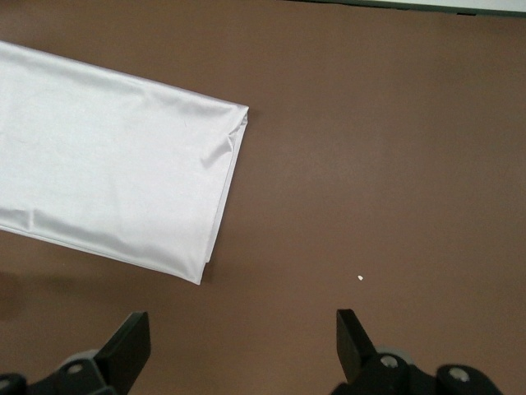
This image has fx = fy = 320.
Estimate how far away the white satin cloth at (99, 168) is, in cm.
61.3
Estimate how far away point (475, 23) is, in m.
0.602
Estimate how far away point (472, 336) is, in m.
0.606
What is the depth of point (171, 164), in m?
0.606
